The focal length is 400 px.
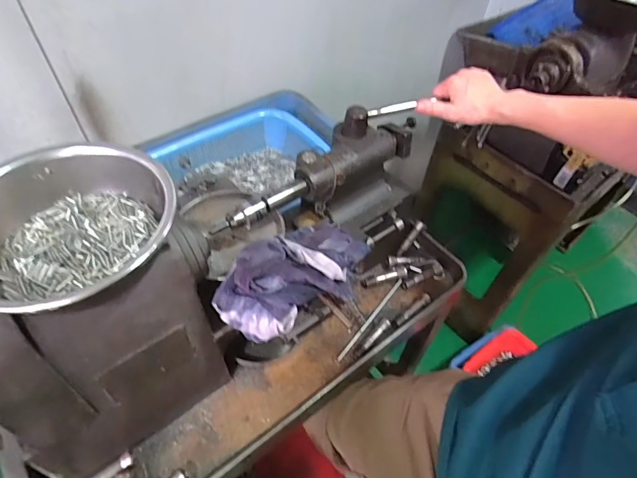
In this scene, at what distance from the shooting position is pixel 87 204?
0.40 metres

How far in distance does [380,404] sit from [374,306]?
18.4 cm

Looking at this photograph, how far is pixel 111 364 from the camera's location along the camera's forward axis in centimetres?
41.5

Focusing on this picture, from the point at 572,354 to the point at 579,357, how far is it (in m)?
0.01

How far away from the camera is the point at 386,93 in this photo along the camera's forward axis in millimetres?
1474

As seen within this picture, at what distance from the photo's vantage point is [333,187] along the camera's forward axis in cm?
52.8

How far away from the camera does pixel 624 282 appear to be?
1.64 metres

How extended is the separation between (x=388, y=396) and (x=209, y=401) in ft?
0.83

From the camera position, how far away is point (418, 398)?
0.50 m

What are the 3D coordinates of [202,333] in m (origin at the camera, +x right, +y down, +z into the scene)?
(-0.142, 0.116, 0.489)

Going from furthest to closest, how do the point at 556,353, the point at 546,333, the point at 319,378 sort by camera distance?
the point at 546,333, the point at 319,378, the point at 556,353

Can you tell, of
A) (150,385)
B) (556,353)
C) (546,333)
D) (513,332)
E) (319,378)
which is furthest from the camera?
(546,333)

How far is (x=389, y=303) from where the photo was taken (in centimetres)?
69.1

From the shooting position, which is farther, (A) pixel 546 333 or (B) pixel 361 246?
(A) pixel 546 333

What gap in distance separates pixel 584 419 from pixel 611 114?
33.8cm

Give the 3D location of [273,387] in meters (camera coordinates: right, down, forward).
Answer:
(-0.066, 0.219, 0.592)

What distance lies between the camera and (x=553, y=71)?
0.73 m

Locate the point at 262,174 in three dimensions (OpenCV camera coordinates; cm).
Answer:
(-11.1, -12.8, 79.3)

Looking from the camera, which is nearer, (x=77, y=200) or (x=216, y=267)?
(x=77, y=200)

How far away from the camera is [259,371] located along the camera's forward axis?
607 mm

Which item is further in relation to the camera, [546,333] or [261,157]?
[546,333]

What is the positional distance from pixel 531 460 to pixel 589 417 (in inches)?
3.20

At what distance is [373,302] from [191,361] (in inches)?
12.68
